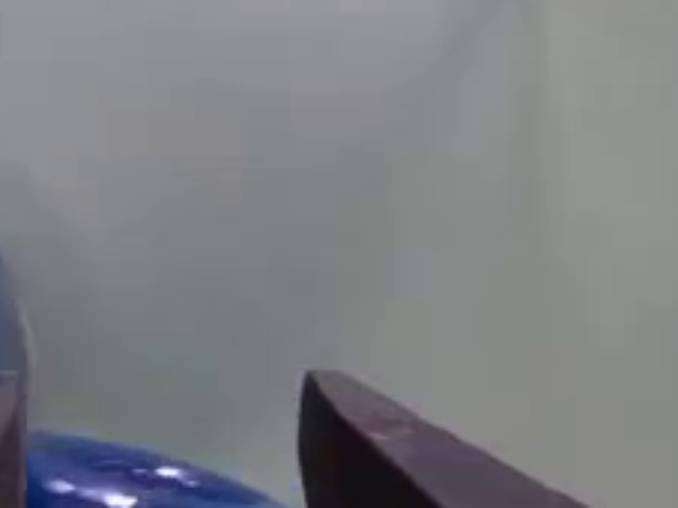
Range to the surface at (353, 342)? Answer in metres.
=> 0.248 m
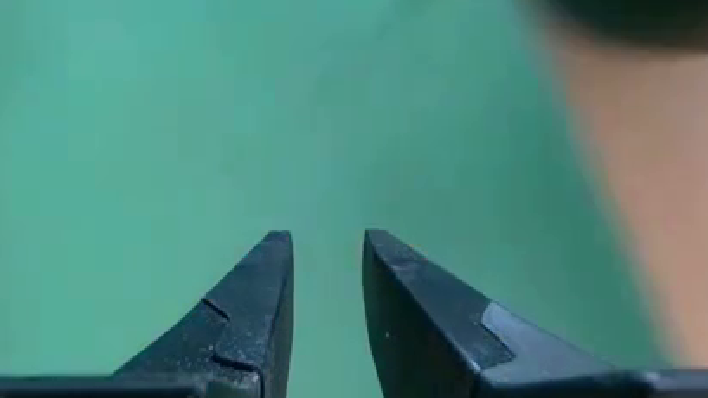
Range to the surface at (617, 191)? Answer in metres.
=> 0.207 m
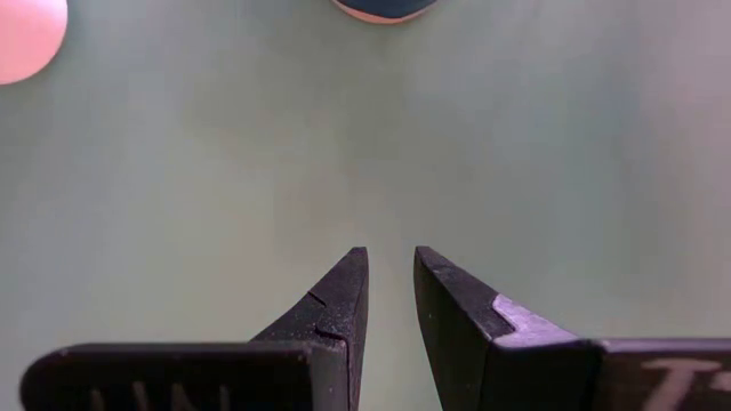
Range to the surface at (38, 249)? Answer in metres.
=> 0.280 m
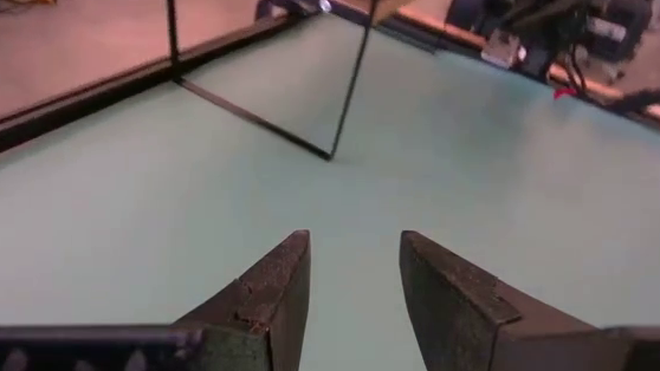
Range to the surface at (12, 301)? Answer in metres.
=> 0.215 m
